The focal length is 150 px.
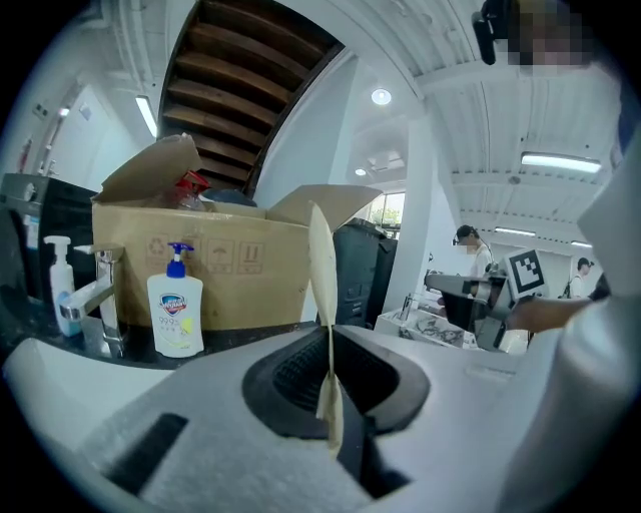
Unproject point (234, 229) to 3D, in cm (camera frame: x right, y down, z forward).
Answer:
(-16.9, -4.6, 25.7)

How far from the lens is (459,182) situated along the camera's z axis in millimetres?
2045

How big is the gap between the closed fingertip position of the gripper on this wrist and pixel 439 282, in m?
0.208

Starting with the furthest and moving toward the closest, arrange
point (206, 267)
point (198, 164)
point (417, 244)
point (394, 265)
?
point (394, 265), point (417, 244), point (198, 164), point (206, 267)

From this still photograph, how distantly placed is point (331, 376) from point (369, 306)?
1.414 m

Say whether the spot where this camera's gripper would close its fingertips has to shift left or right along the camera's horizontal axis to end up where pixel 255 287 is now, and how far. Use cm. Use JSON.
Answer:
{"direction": "left", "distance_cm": 16.2}

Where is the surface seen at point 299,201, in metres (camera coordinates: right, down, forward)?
(-0.112, -0.237, 0.652)

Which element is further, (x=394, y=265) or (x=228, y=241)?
(x=394, y=265)

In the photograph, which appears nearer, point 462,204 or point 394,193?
point 462,204

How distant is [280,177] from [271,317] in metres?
1.221

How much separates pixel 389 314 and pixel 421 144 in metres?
1.537

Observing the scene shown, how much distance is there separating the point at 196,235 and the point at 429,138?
1.816 metres

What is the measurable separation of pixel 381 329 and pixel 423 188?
116.3 centimetres

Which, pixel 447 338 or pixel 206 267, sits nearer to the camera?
pixel 206 267

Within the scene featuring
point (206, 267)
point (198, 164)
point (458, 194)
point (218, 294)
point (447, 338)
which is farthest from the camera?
point (458, 194)

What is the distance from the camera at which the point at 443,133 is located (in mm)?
1335

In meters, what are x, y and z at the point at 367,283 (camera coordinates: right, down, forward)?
(0.328, 0.222, 1.144)

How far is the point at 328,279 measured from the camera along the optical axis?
0.381ft

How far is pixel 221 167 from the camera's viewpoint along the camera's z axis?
1535 mm

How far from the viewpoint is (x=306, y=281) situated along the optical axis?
397 mm

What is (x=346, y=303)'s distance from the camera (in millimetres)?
999

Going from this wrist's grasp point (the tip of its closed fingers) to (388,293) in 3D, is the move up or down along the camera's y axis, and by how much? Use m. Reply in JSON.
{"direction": "down", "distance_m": 0.285}

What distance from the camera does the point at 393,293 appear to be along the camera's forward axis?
121.8 centimetres

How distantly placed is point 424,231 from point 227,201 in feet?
4.980

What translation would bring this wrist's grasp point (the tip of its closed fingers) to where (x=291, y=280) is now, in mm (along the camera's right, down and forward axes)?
(-90, 10, 257)

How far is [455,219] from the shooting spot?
11.648ft

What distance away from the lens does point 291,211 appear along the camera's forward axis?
1.980ft
